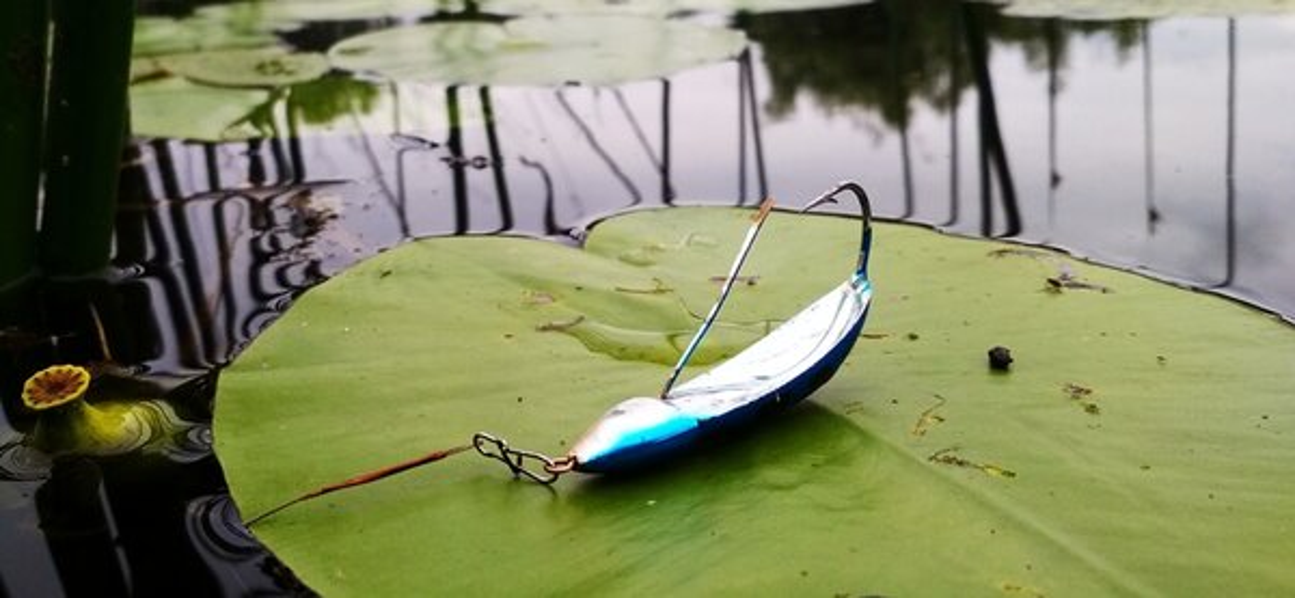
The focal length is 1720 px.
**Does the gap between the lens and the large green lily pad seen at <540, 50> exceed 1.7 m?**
no

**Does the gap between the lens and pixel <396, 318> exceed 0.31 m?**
yes

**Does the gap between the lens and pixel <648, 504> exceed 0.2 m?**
yes

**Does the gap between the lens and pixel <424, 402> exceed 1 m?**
no

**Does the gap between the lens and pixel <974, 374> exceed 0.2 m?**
yes

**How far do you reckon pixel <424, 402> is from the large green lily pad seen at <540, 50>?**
Roughly 507 mm.

